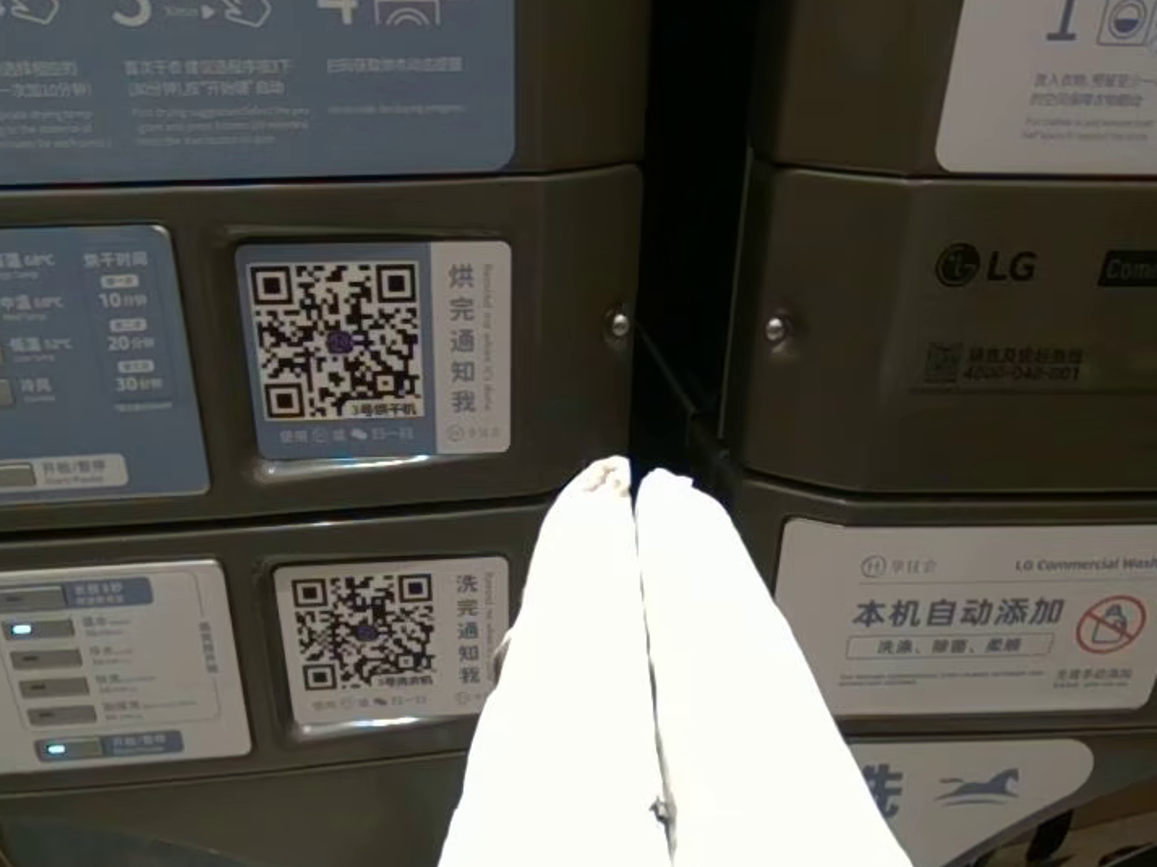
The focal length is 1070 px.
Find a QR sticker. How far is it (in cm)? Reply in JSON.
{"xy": [336, 308], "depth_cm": 39.8}
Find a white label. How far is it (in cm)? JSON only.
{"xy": [1007, 616], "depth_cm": 49.2}
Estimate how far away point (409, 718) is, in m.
0.502
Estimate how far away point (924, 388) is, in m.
0.431
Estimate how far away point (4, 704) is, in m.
0.464
